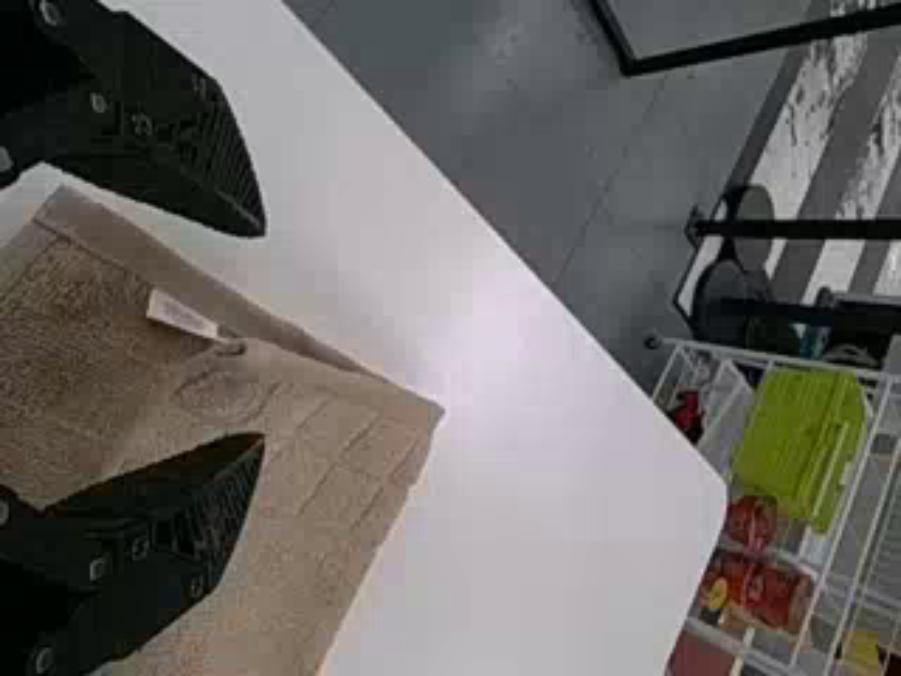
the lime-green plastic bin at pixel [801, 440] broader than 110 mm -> yes
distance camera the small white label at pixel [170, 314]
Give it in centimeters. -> roughly 20.6 cm
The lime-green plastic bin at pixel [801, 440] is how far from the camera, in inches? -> roughly 55.4 in
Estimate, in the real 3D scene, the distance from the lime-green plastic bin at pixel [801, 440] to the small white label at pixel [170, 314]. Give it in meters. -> roughly 1.488 m
